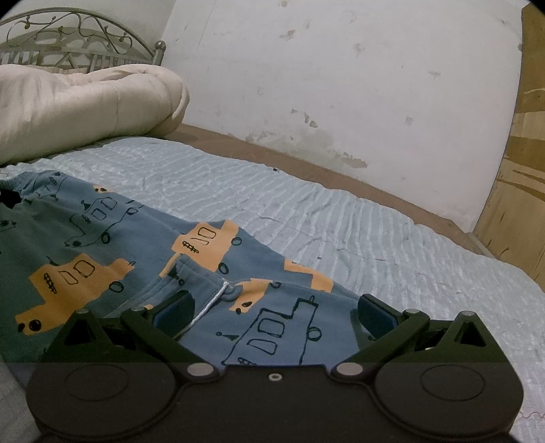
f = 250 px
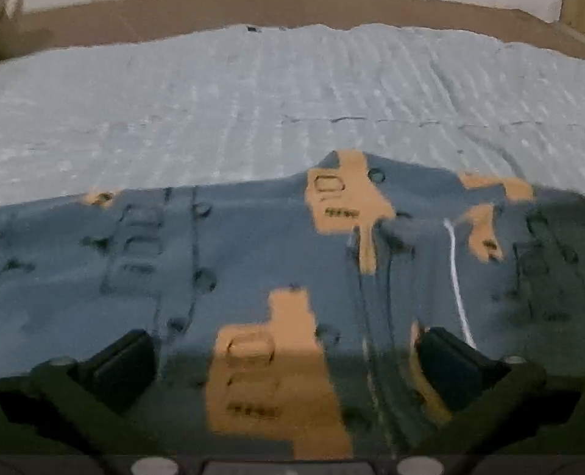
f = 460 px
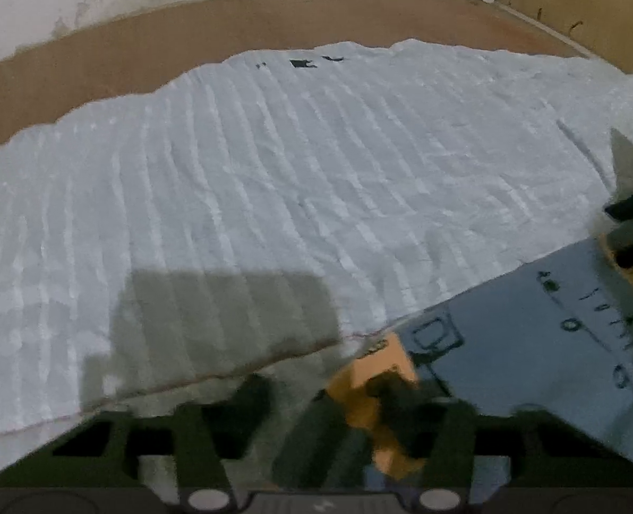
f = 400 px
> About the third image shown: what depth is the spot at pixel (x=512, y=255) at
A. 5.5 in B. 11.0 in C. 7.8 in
C
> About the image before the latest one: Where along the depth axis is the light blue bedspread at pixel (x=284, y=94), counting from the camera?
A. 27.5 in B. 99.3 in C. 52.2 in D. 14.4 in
D
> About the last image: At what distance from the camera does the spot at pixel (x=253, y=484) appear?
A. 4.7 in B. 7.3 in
A
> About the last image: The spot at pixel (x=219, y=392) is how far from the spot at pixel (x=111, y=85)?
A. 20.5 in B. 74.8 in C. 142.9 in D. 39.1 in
A
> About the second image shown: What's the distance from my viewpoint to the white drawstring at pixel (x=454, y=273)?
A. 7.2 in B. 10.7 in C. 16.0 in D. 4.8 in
A
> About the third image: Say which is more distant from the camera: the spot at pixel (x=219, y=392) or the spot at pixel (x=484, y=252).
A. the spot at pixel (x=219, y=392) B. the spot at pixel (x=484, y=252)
B
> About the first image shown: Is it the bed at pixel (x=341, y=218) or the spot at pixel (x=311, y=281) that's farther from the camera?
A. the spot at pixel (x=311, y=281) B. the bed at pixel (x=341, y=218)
B
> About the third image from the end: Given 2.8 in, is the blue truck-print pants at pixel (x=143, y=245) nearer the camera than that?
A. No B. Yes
A
